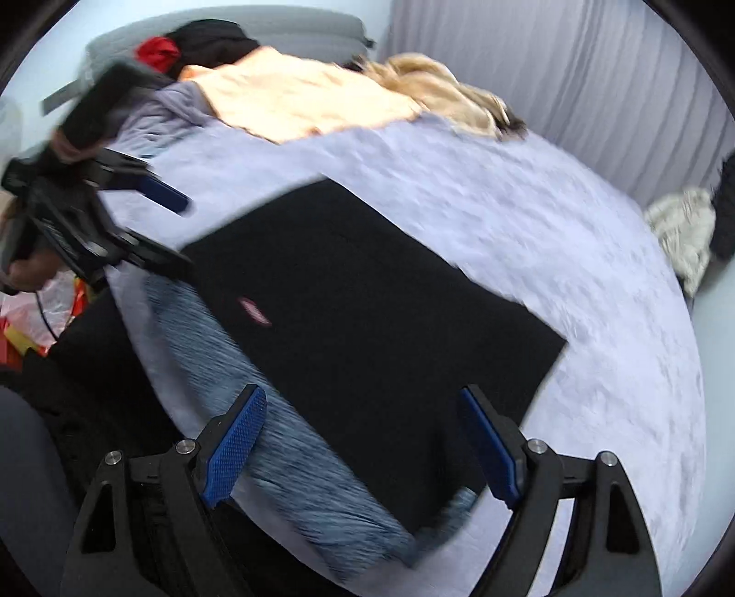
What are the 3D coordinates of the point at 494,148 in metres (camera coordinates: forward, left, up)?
(0.618, -0.372, 0.458)

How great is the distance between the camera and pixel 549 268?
12.41 inches

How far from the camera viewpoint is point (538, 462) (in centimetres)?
6.2

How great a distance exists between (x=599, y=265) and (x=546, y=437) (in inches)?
14.39

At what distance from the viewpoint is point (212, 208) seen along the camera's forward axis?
1.005ft

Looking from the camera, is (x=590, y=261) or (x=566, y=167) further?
(x=566, y=167)

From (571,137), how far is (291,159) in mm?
1760

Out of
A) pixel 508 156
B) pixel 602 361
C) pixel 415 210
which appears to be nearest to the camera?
pixel 602 361

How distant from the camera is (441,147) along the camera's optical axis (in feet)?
1.674

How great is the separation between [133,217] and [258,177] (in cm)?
20.1

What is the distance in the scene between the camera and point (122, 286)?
22.8cm

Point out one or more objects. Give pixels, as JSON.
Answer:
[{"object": "waistband", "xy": [285, 440]}]

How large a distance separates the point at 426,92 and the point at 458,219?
741 mm

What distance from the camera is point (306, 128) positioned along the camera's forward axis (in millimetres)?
503

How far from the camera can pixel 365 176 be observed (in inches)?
15.63

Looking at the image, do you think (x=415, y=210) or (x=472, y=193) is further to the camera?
(x=472, y=193)

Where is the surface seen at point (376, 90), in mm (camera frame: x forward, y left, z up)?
(647, -49, 666)

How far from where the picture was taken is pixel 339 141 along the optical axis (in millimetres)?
481
